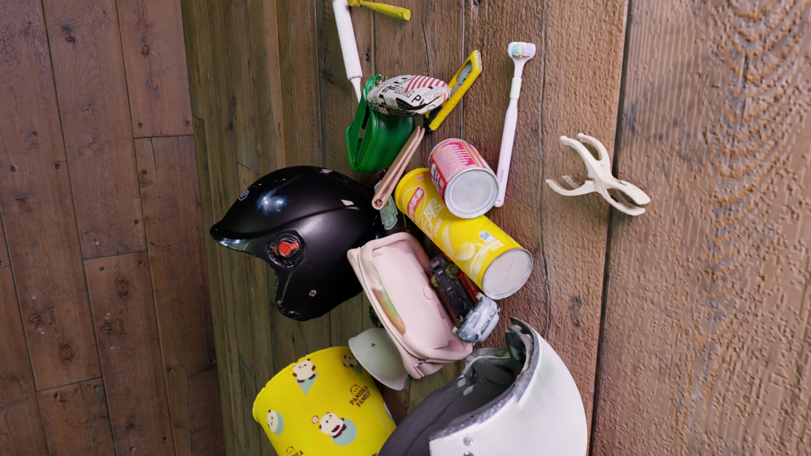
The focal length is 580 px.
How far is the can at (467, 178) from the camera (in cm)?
69.3
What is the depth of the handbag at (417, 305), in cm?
72.9
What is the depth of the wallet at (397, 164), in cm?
80.1
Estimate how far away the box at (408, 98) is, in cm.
76.9
